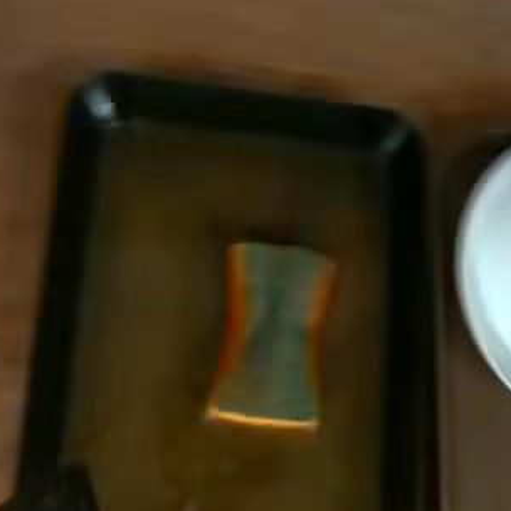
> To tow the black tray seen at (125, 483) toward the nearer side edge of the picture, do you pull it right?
no
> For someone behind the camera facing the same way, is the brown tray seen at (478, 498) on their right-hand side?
yes
